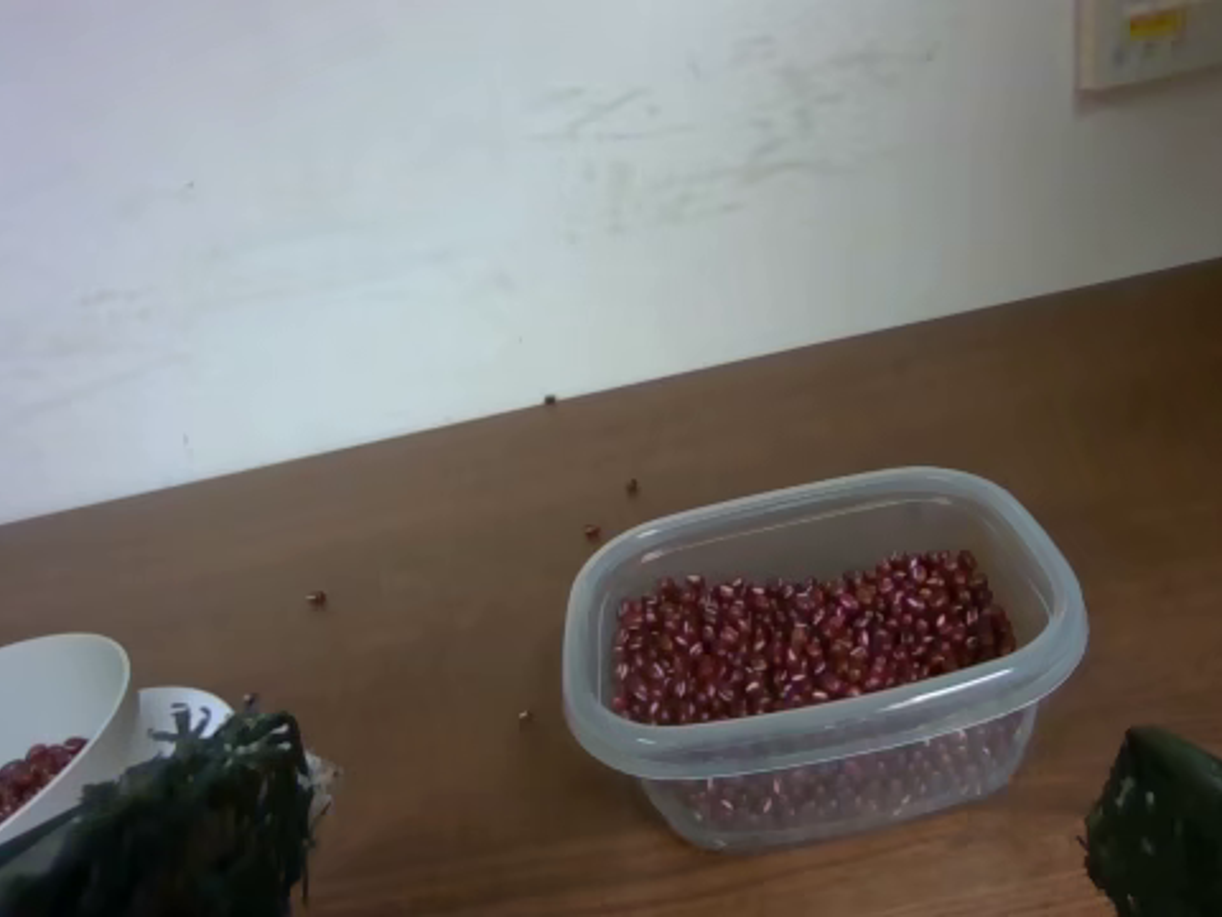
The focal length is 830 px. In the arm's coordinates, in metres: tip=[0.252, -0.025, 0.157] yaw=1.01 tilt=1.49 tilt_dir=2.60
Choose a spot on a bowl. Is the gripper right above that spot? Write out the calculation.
Bowl: at (833, 767)
Where the gripper would land: below the picture
Offset right in the picture ≈ 0.009 m
Offset up in the picture ≈ 0.100 m
Picture right, in the arm's axes = (cos(yaw), sin(yaw)) = (cos(1.01), sin(1.01)) = (0.532, 0.847)
Picture up, in the arm's axes = (-sin(yaw), cos(yaw)) = (-0.847, 0.532)
Move = offset right × picture right + offset up × picture up = 0.009 × (0.532, 0.847) + 0.100 × (-0.847, 0.532) = (-0.080, 0.061) m
Goal = tip + move = (0.252, -0.025) + (-0.080, 0.061) = (0.172, 0.036) m
Distance to move = √((-0.080)² + 0.061²) = 0.101 m
Lined up (within 0.02 m)? 0.101 ≥ 0.02, so no
